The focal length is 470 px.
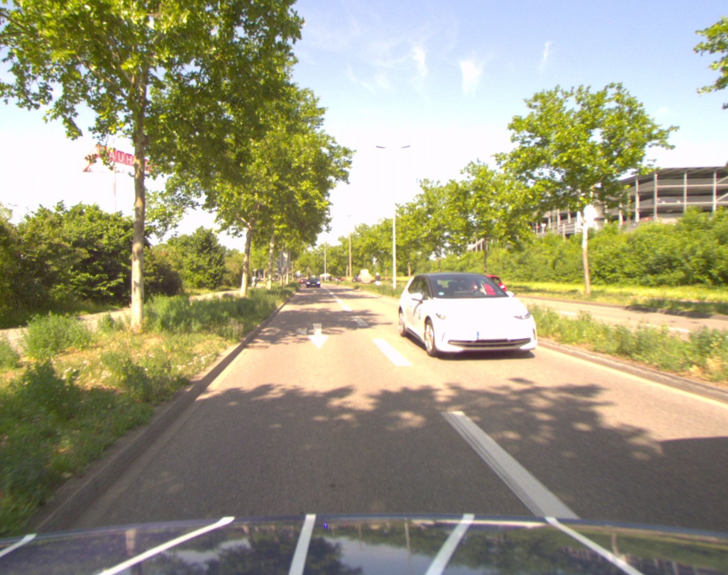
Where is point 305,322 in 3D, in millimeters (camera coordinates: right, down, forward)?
(-2160, 1225, 16159)

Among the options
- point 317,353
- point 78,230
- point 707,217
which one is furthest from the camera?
point 707,217

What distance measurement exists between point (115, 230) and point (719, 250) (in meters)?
36.0

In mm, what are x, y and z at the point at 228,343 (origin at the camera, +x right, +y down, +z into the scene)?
(-2886, 1170, 9513)

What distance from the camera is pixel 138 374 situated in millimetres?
6619

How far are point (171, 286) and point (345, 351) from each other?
26.5 m

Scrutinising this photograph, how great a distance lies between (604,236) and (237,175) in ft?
155

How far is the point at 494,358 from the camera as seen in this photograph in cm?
884

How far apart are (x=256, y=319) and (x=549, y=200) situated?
1983cm

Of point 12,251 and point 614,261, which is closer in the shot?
point 12,251

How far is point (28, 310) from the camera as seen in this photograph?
17055 mm

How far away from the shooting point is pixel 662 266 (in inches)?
1437

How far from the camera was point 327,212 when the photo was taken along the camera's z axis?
4049 centimetres

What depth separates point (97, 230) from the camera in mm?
20866

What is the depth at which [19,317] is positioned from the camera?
45.7 ft

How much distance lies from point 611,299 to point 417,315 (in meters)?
15.6

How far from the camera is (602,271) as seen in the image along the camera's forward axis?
4454cm

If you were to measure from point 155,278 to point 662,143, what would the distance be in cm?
2874

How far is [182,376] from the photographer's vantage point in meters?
6.74

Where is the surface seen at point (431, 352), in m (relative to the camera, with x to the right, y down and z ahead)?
(1.13, 1.15, 8.50)

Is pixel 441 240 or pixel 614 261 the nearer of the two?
pixel 614 261

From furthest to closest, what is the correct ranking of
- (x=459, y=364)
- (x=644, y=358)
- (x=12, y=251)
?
(x=12, y=251) → (x=459, y=364) → (x=644, y=358)

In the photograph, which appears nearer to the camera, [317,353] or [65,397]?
[65,397]
